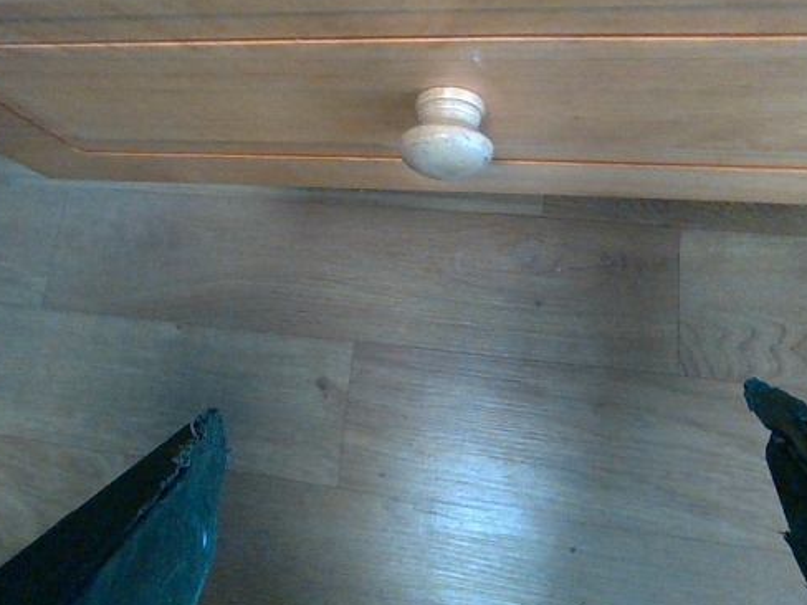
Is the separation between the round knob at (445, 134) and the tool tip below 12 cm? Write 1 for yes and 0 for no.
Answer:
1
